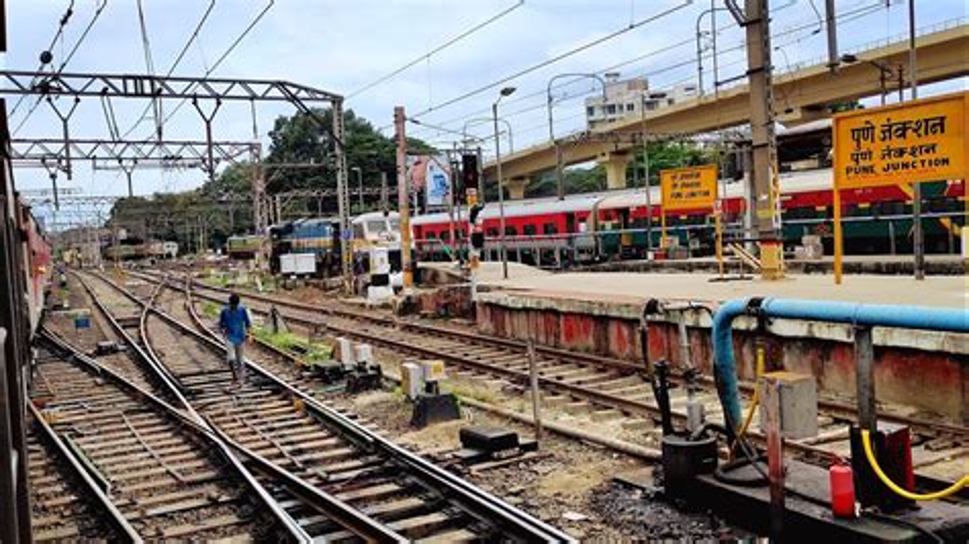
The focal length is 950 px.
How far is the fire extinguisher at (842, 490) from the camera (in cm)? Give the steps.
Edge pixels: (840, 462), (844, 517)
Actual size ~ 34.4 cm
Size in pixels = sqrt((844 - 840)**2 + (517 - 462)**2) = 55 px
Depth = focal length * actual size / size in pixels = 950 * 34.4 / 55 = 594.2 cm
